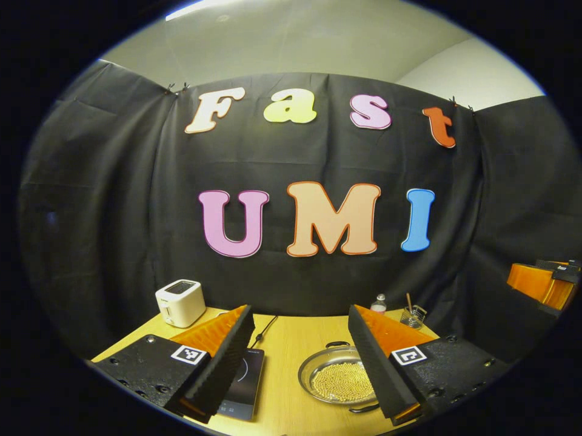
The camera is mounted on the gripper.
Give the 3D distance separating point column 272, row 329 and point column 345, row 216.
568 mm
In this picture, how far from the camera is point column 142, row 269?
692 mm
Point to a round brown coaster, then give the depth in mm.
not visible
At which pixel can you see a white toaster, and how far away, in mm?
column 180, row 303, 559 mm
